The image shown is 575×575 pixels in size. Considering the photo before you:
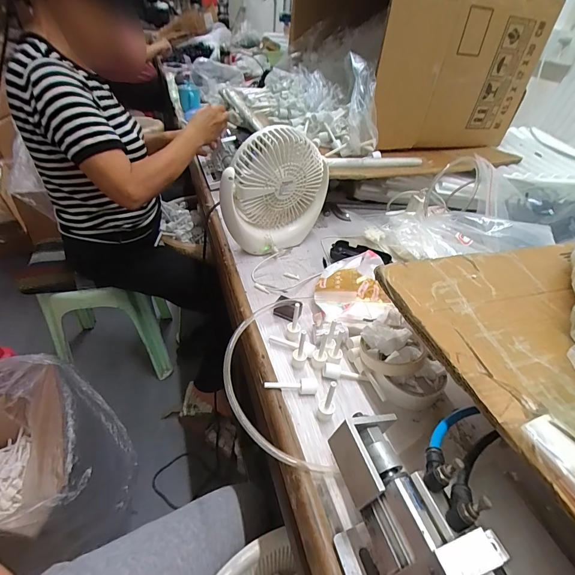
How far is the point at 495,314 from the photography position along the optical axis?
13.71 inches

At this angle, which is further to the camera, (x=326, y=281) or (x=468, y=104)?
(x=468, y=104)

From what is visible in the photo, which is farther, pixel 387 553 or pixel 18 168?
pixel 18 168

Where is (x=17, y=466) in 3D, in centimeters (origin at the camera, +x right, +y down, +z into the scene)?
(-63.1, 41.7, 78.6)

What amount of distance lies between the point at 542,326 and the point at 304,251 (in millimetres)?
404

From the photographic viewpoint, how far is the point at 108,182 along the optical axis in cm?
64.2

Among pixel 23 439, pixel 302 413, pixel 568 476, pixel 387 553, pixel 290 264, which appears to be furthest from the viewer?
pixel 23 439

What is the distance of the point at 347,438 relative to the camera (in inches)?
11.67

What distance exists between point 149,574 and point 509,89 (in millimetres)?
1160

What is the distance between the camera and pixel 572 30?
1.09 meters

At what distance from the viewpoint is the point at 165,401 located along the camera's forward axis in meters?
1.16

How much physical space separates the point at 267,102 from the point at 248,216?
553mm

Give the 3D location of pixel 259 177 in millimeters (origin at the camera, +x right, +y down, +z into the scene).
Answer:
(-45, -178, 542)

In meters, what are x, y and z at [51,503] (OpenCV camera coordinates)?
(-0.386, 0.353, 0.549)

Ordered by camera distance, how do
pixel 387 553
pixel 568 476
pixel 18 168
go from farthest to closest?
1. pixel 18 168
2. pixel 387 553
3. pixel 568 476

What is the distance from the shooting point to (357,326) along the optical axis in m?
0.49

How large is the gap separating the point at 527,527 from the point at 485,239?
0.48m

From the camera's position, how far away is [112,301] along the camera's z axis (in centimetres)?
95.6

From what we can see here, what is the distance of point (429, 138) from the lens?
2.790ft

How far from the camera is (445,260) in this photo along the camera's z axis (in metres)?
0.42

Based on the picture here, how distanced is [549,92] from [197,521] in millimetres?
1601

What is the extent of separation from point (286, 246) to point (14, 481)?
82.3 centimetres

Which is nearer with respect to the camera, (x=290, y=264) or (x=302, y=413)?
(x=302, y=413)
